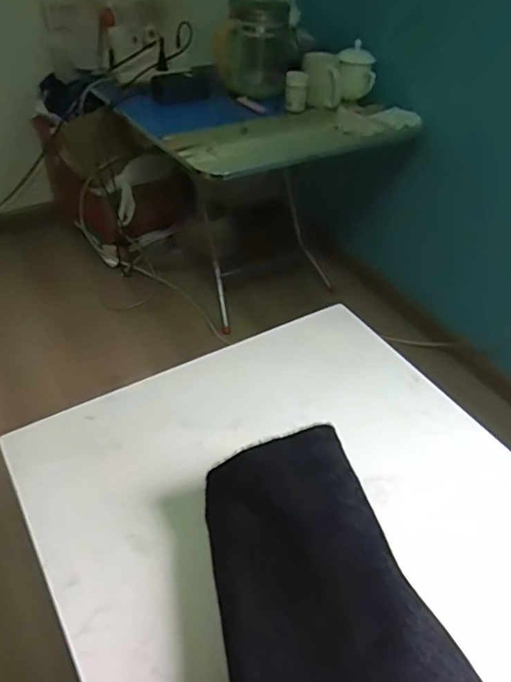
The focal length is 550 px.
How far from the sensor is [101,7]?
4.579 feet

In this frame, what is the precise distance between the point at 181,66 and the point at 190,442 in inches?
38.68

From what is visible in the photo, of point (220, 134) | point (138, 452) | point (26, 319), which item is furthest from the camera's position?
point (26, 319)

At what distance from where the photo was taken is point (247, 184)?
1484 millimetres

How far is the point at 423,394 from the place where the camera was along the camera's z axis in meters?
0.706

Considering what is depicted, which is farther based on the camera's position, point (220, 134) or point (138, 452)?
point (220, 134)

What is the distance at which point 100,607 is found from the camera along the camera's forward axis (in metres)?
0.489

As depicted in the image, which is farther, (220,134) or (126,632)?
(220,134)

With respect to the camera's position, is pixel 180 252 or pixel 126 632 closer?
pixel 126 632

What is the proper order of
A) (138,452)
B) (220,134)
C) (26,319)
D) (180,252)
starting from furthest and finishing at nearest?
(180,252), (26,319), (220,134), (138,452)

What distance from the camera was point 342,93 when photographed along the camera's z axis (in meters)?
1.242

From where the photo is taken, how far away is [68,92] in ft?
4.685

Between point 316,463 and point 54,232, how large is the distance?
130.0 cm

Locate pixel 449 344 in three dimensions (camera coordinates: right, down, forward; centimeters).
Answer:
(53.4, 0.8, 148.9)

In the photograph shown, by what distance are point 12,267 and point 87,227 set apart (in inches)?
8.81

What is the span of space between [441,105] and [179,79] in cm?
63.4

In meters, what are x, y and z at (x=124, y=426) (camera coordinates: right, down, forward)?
(-0.147, 0.097, 0.623)

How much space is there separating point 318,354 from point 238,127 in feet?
2.026

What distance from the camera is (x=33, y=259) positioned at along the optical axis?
1.482m

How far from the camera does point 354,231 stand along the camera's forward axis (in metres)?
1.489

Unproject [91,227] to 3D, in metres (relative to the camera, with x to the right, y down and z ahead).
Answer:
(-0.458, -0.316, 1.530)

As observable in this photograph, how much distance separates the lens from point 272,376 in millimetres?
679

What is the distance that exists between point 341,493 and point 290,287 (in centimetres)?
109.6
